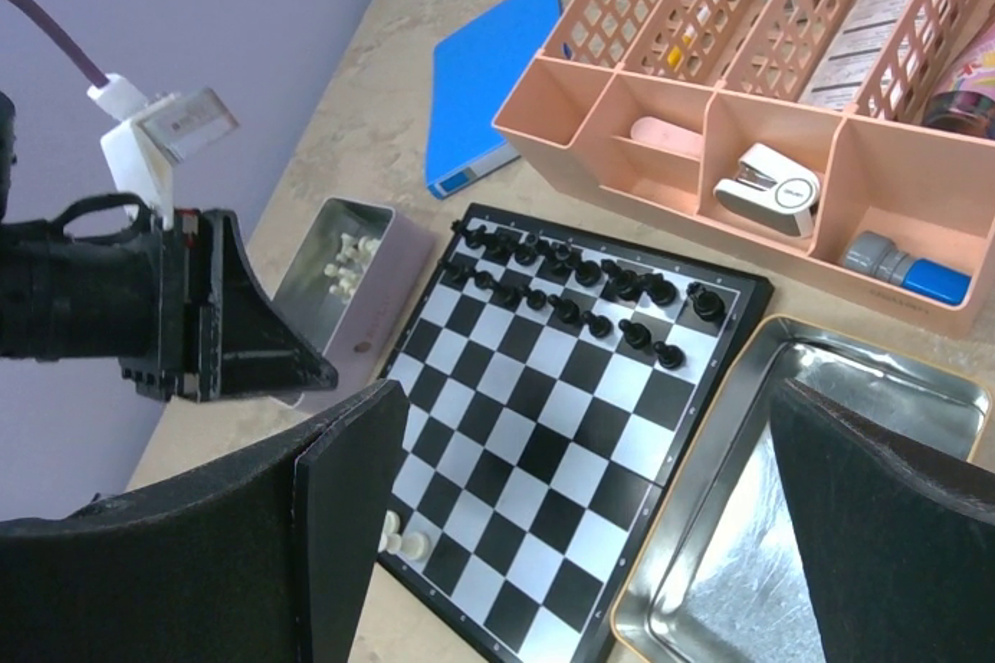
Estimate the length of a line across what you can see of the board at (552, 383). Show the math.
True size: about 28.0 cm
Edges: (444, 620), (619, 240)
Apparent size = sqrt((619 - 444)^2 + (620 - 240)^2) = 418 px
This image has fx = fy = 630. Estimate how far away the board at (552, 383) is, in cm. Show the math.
Distance from the camera = focal length * true size / apparent size = 630 * 28.0 / 418 = 42.2 cm
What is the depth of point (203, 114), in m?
0.313
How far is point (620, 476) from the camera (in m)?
0.379
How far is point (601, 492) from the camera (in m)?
0.381
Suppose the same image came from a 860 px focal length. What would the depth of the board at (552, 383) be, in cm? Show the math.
Distance from the camera = focal length * true size / apparent size = 860 * 28.0 / 418 = 57.6 cm
